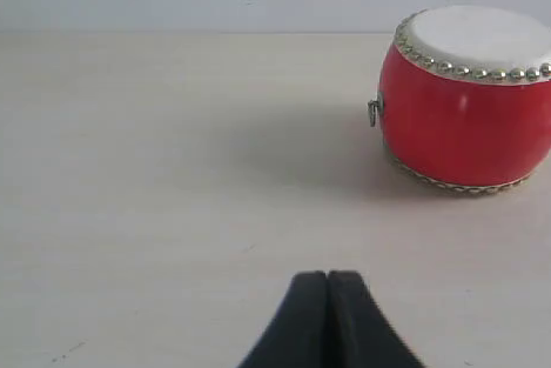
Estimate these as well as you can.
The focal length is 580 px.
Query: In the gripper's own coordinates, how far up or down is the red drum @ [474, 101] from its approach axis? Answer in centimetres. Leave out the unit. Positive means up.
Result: -2.5
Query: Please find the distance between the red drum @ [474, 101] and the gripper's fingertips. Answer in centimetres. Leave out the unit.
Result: 28.3
